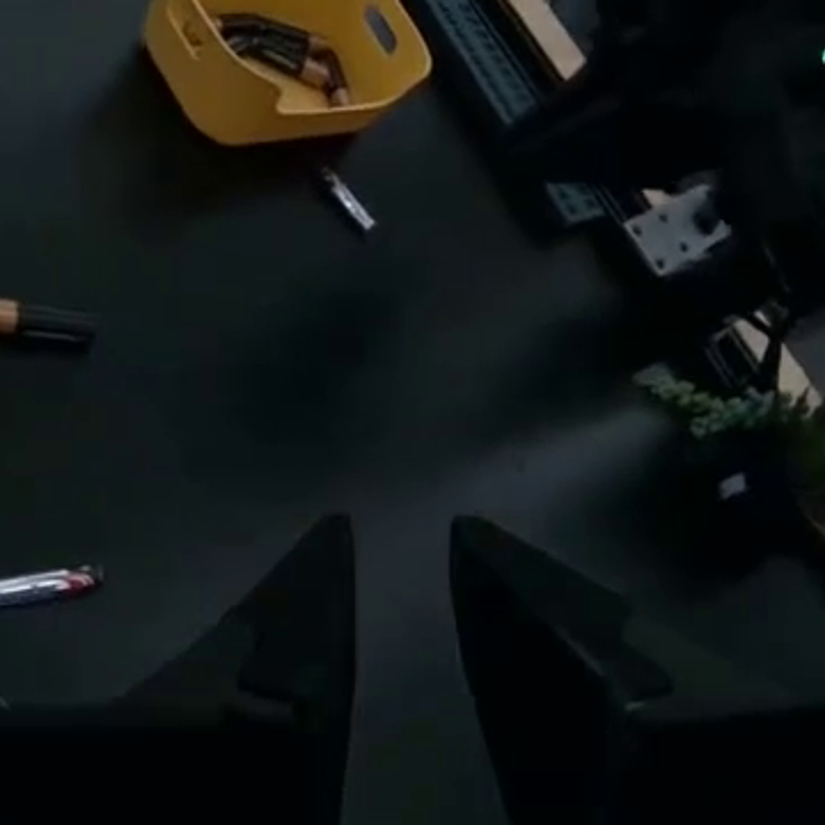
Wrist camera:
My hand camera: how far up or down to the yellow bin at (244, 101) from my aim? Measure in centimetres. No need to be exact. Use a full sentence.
In the wrist camera image, the vertical offset of the yellow bin from the gripper's pointing line is 8 centimeters up.

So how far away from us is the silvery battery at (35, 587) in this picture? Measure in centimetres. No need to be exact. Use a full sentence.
The range from the camera to the silvery battery at (35, 587) is 26 centimeters.

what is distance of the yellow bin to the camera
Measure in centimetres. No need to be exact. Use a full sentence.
The camera depth at the yellow bin is 37 centimeters.

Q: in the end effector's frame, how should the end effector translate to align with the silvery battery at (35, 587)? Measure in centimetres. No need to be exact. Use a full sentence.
For a straight-on approach to the silvery battery at (35, 587), shift the end effector 11 centimeters left and 9 centimeters down.

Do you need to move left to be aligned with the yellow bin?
yep

